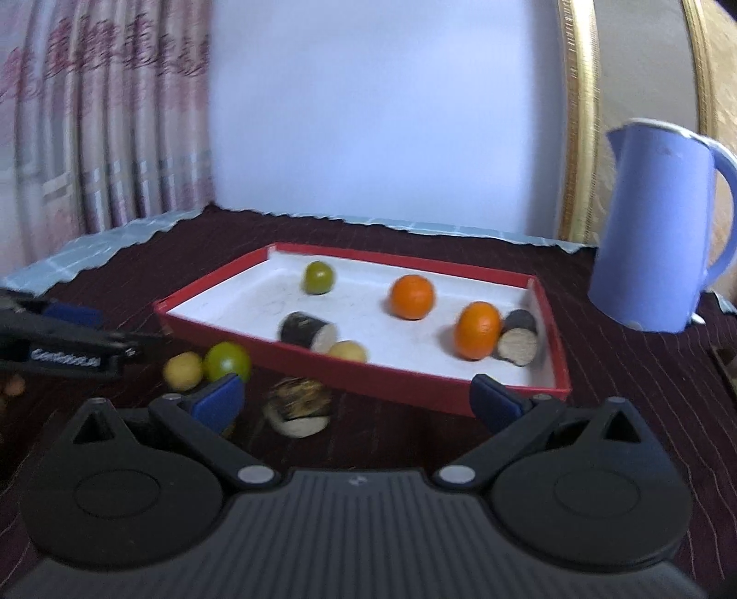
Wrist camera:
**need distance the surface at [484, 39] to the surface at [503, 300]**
73.5 cm.

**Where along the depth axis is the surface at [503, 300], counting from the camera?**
33.4 cm.

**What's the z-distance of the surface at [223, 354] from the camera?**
21.1 cm.

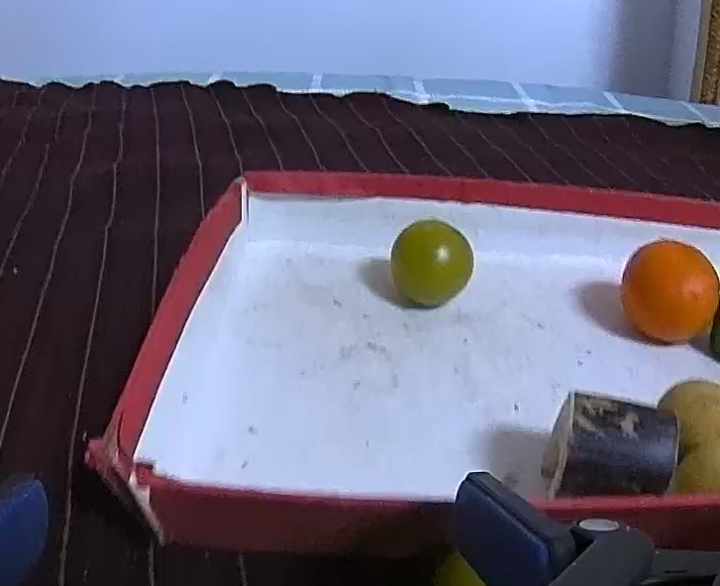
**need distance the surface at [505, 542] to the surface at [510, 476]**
11.4 cm.

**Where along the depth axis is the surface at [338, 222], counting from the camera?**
33.3 cm.

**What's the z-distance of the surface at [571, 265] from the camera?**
33.6 cm.

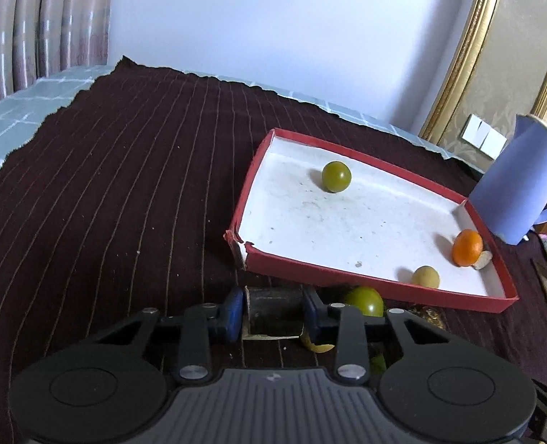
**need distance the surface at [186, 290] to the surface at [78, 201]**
13.7 cm.

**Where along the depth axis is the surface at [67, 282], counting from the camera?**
14.3 cm.

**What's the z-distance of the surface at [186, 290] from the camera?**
17.0 cm.

